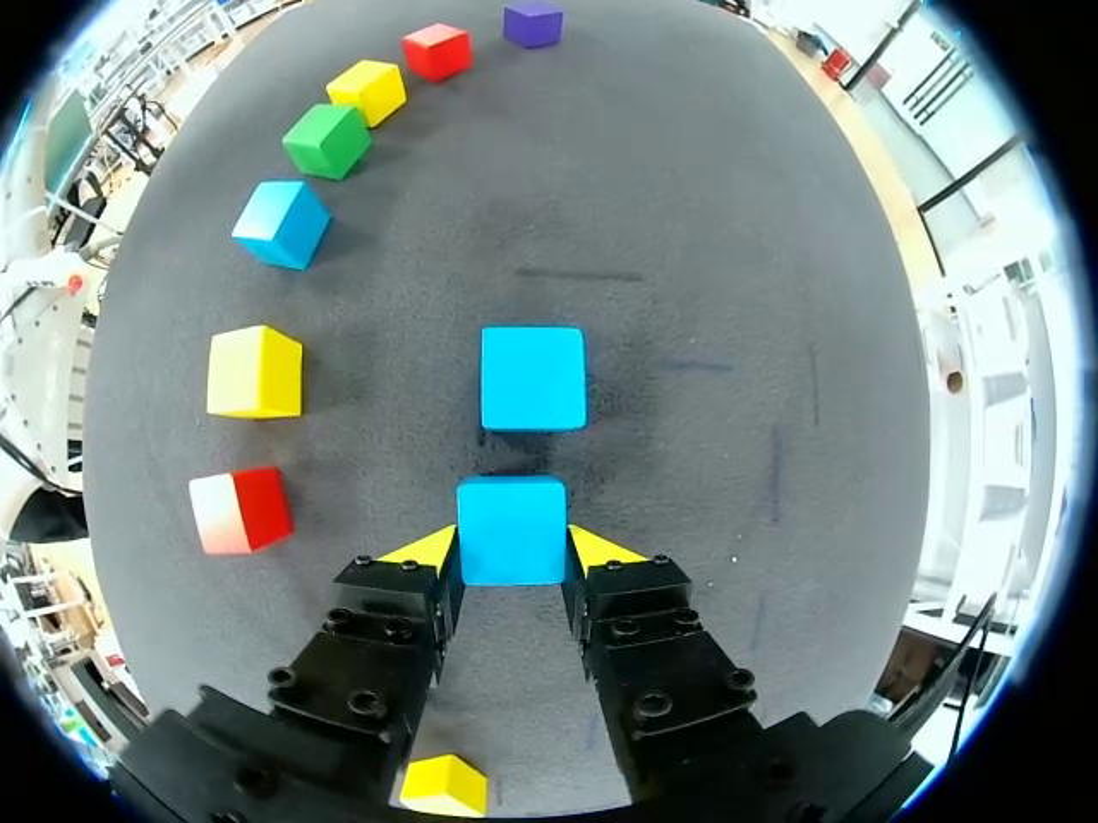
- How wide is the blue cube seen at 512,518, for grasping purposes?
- about 28 millimeters
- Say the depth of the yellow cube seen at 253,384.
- about 98 millimeters
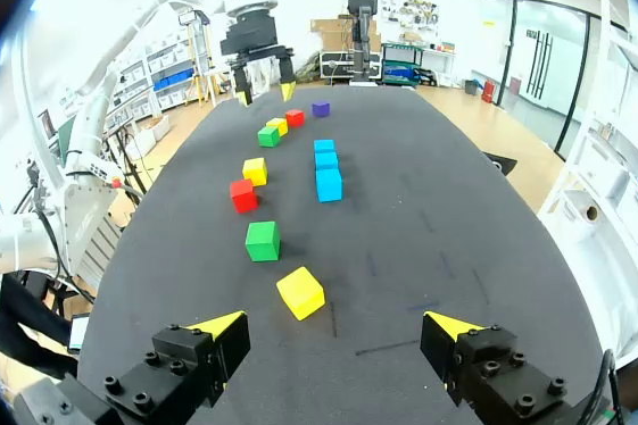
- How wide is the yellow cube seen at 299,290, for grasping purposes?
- about 32 millimeters
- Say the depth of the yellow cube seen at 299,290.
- about 193 millimeters
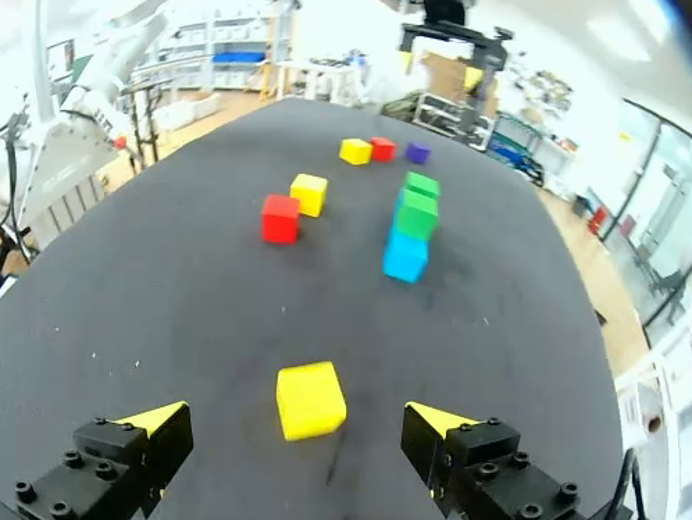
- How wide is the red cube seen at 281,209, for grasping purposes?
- about 31 millimeters
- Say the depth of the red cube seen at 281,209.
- about 240 millimeters
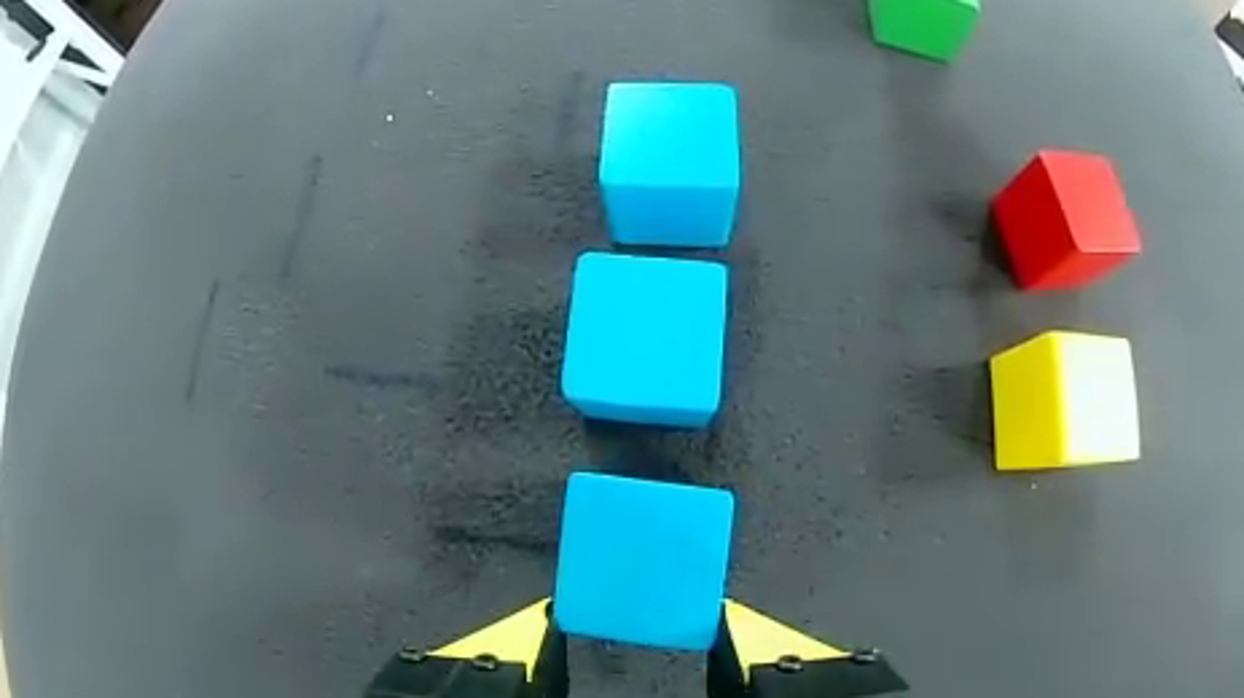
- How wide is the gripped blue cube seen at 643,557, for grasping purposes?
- about 29 millimeters
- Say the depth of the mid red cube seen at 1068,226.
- about 108 millimeters
